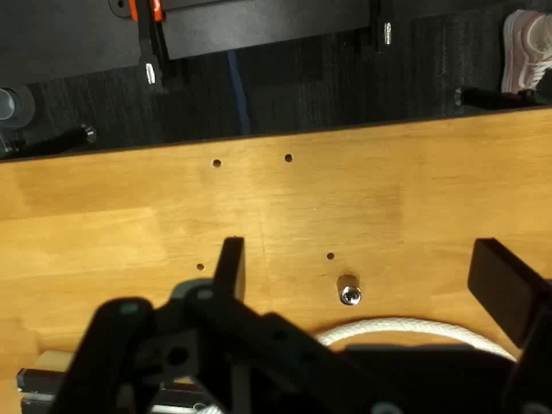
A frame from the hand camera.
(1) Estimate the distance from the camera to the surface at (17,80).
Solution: 45.4 cm
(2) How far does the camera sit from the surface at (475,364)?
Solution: 9.1 cm
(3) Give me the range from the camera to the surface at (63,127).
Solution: 136.9 cm
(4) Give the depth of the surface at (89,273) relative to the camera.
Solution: 52.4 cm
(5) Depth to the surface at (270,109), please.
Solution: 134.2 cm
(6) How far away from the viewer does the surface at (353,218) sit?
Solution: 49.3 cm
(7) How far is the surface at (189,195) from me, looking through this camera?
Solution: 48.7 cm
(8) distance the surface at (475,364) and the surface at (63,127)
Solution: 149.8 cm
